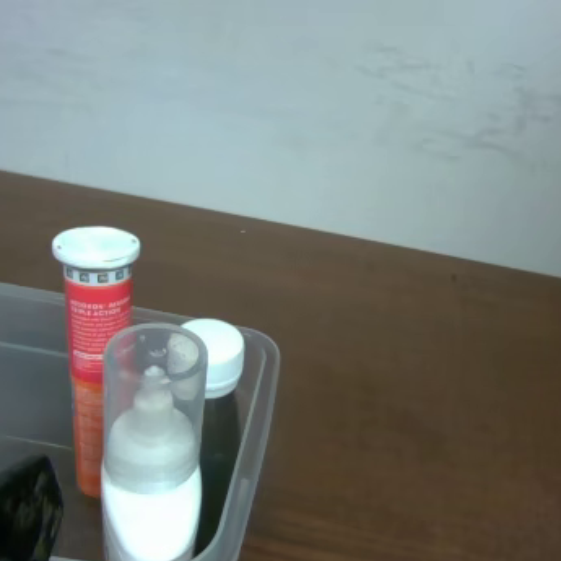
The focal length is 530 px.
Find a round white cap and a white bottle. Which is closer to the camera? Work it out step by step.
Round white cap: at (96, 246), depth ≈ 21.7 cm
White bottle: at (150, 465), depth ≈ 15.8 cm
Depths: 15.8 < 21.7
Closer to the camera: white bottle
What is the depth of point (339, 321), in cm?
46.2
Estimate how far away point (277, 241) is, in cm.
58.5
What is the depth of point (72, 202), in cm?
58.9
